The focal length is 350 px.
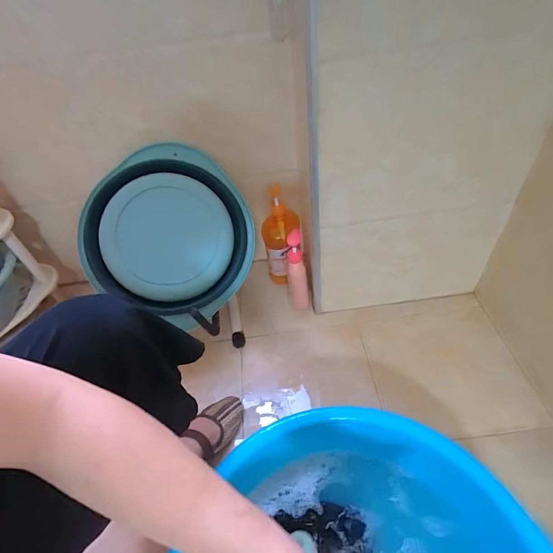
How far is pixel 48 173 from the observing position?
80.3cm

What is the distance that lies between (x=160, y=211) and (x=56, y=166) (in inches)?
11.11

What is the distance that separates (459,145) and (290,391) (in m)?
0.596

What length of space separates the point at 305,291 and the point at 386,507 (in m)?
0.479

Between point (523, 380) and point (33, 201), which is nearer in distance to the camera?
point (523, 380)

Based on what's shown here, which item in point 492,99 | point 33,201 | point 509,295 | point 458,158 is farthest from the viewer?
point 33,201

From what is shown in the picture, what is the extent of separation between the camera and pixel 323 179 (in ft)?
2.163

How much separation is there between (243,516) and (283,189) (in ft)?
2.548

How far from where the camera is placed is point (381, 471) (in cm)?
58.4

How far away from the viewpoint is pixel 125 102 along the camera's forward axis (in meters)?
0.813

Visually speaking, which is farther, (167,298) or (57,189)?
(57,189)

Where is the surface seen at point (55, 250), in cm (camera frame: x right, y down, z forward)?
(-63.5, -7.3, 99.3)

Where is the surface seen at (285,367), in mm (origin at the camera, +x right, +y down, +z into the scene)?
(22, 217, 828)

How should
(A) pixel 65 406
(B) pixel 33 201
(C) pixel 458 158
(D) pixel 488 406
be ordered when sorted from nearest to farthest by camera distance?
(A) pixel 65 406 < (C) pixel 458 158 < (D) pixel 488 406 < (B) pixel 33 201

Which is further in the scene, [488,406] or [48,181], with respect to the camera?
[48,181]

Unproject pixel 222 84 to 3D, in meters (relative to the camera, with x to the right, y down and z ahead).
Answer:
(-0.122, -0.431, 0.779)

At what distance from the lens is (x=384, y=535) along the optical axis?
0.527 m

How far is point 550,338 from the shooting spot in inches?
28.08

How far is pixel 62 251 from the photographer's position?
39.34 inches

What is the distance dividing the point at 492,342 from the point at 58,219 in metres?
1.132

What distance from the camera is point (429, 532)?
0.523m

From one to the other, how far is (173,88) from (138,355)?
0.671 metres

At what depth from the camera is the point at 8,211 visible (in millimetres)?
844
